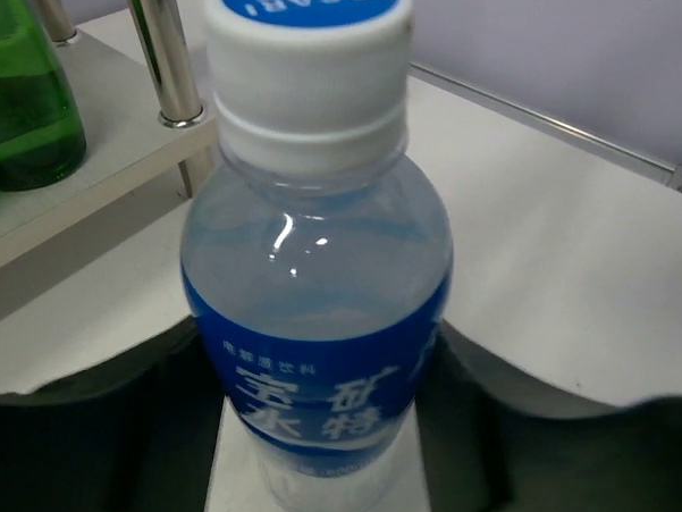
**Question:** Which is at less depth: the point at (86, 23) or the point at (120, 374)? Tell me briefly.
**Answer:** The closer one is the point at (120, 374).

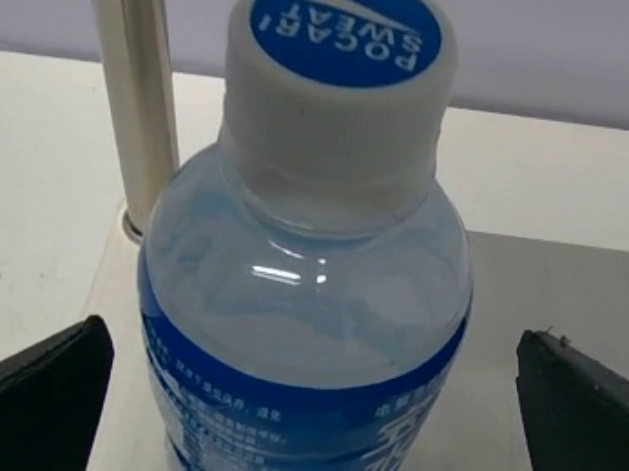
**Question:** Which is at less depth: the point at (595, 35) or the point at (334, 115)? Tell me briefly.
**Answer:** The closer one is the point at (334, 115).

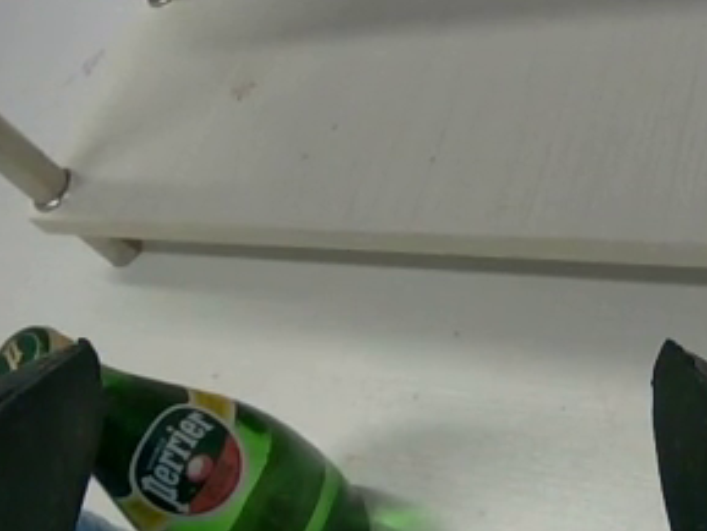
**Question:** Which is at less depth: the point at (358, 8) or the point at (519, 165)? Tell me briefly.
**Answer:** The closer one is the point at (519, 165).

